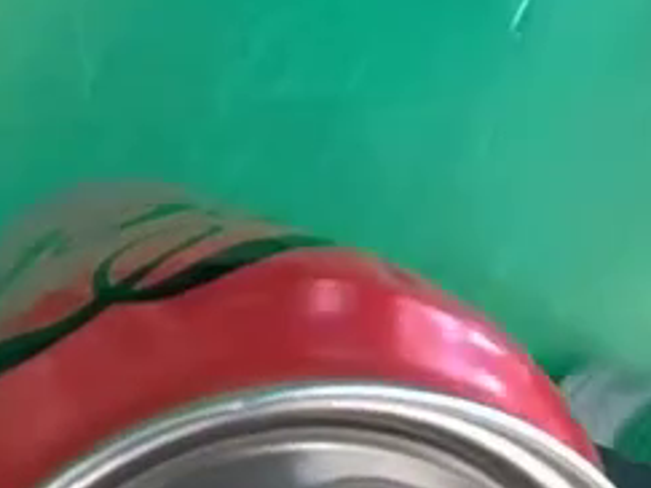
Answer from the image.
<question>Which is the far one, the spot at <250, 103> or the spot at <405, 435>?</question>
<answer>The farther one is the spot at <250, 103>.</answer>
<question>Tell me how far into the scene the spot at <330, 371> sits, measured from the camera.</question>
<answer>Its depth is about 6.5 cm.</answer>
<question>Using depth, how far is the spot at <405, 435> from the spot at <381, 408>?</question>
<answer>0.3 cm or so.</answer>
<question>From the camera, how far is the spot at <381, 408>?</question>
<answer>The spot at <381, 408> sits about 6.6 cm away.</answer>
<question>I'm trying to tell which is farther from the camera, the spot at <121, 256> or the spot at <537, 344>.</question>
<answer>The spot at <537, 344> is the more distant one.</answer>
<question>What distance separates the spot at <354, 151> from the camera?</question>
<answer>Around 22.8 cm.</answer>
